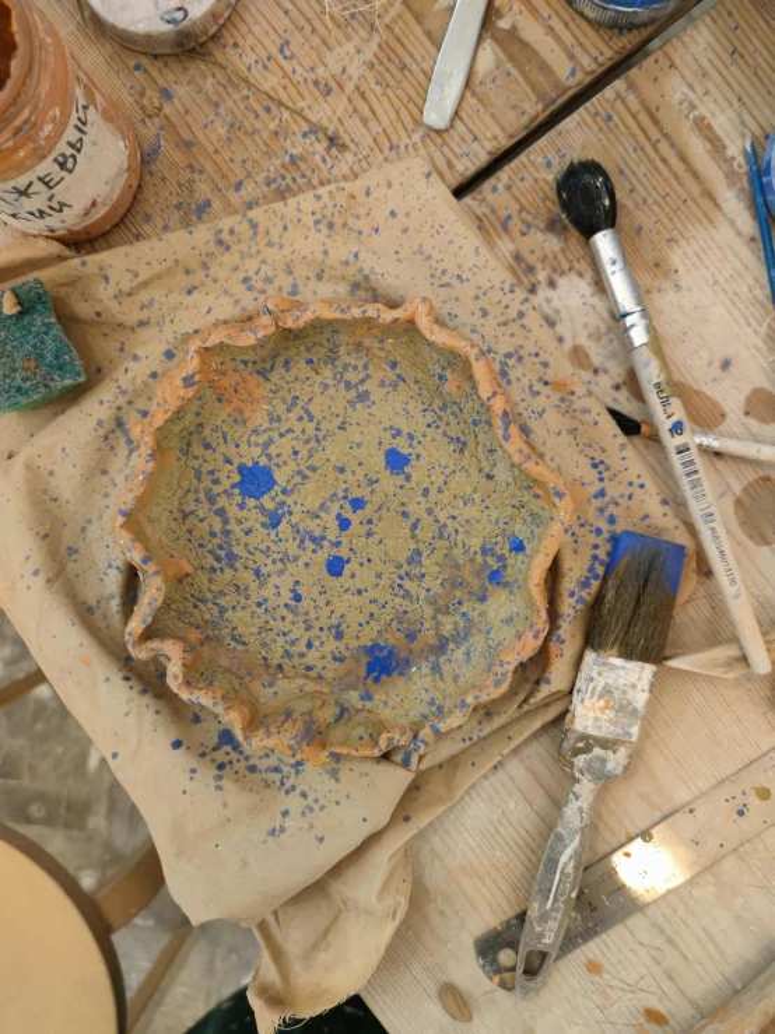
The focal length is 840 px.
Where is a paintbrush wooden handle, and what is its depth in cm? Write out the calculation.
Pixel: (697, 493)
Opposite edges: (644, 344), (764, 672)
Size in pixels = sqrt((764 - 644)^2 + (672 - 344)^2) = 349 px
Real size: about 14.7 cm
Depth = focal length * real size / size in pixels = 840 * 14.7 / 349 = 35.4 cm
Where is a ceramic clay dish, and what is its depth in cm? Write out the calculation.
Pixel: (340, 529)
Opposite edges: (298, 302), (374, 756)
Size in pixels = sqrt((374 - 298)^2 + (756 - 302)^2) = 460 px
Real size: about 20.9 cm
Depth = focal length * real size / size in pixels = 840 * 20.9 / 460 = 38.2 cm
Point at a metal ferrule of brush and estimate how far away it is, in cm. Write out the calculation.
Pixel: (605, 714)
Opposite edges: (588, 778), (621, 658)
Size in pixels = sqrt((621 - 588)^2 + (778 - 658)^2) = 124 px
Real size: about 5.4 cm
Depth = focal length * real size / size in pixels = 840 * 5.4 / 124 = 36.6 cm
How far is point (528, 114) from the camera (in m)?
0.376
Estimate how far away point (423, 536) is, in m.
0.385
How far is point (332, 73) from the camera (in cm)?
38.3
